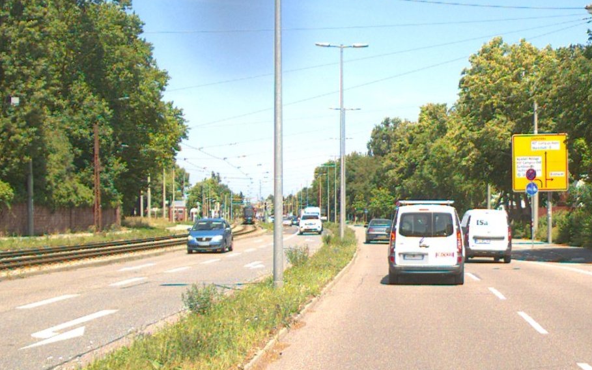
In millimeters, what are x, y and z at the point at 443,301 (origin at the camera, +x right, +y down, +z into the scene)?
(2650, 2007, 18795)

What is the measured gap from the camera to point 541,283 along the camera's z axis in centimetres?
2391

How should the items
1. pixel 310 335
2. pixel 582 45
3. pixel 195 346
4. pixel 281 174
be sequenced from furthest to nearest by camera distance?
pixel 582 45 → pixel 281 174 → pixel 310 335 → pixel 195 346

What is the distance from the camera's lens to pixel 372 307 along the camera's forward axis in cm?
1744

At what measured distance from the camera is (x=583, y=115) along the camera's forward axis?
3748 centimetres

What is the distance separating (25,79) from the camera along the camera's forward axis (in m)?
66.6

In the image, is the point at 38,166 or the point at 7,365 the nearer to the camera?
the point at 7,365

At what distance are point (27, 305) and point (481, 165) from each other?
192 feet

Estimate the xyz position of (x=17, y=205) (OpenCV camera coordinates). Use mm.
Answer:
(-17447, 1275, 69340)

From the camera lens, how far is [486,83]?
69.1 metres

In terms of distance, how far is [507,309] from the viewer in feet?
56.6

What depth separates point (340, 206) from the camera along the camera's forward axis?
46444mm

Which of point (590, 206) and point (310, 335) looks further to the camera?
point (590, 206)

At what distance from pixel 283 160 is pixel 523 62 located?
53.5 meters

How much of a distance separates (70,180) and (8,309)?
62.7 m

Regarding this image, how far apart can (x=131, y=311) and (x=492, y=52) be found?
62.0 meters

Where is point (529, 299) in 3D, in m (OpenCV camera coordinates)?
(4.31, 2.03, 19.11)

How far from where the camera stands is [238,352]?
400 inches

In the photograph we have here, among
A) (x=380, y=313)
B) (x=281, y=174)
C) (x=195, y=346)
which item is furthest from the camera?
(x=281, y=174)

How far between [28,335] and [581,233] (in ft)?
137

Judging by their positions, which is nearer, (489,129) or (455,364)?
(455,364)

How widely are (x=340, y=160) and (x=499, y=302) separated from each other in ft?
92.0

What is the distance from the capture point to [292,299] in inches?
651
